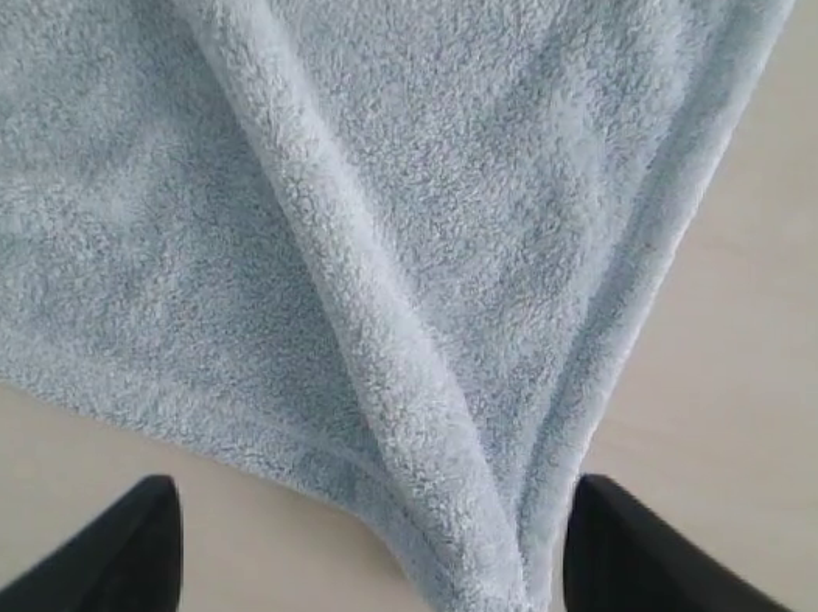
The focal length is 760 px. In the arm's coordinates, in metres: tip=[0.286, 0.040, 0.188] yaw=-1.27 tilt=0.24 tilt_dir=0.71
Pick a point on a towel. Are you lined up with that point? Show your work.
Towel: at (332, 238)
Spot straight below the gripper: (416, 347)
Offset right in the picture ≈ -0.035 m
Offset up in the picture ≈ 0.041 m
Picture right, in the arm's axes = (cos(yaw), sin(yaw)) = (cos(-1.27), sin(-1.27)) = (0.296, -0.955)
Picture up, in the arm's axes = (-sin(yaw), cos(yaw)) = (0.955, 0.296)
Move = offset right · picture right + offset up · picture up = -0.035 · (0.296, -0.955) + 0.041 · (0.955, 0.296) = (0.029, 0.046) m
Goal = tip + move = (0.286, 0.040) + (0.029, 0.046) = (0.315, 0.086) m
Length of the move = √(0.029² + 0.046²) = 0.054 m
Lined up (within 0.02 m)? 0.054 ≥ 0.02, so no
